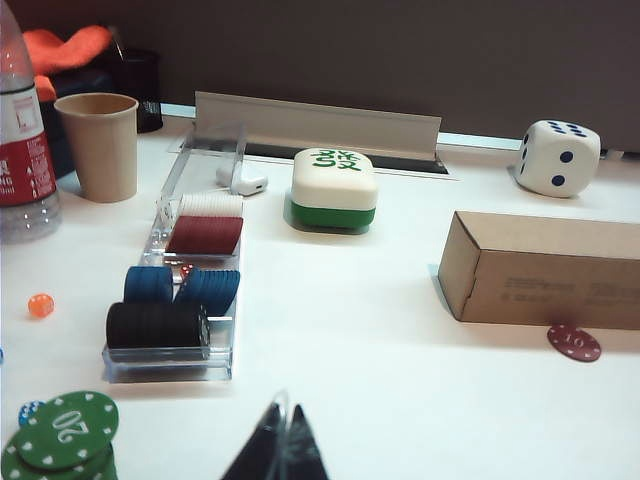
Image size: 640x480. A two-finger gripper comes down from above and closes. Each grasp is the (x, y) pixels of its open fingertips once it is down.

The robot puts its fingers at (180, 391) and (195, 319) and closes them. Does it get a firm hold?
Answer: No

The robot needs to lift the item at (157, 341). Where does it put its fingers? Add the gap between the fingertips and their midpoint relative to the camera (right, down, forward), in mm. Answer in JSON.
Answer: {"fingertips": [[96, 362], [243, 347]], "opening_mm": 87, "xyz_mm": [-98, 71, 286]}

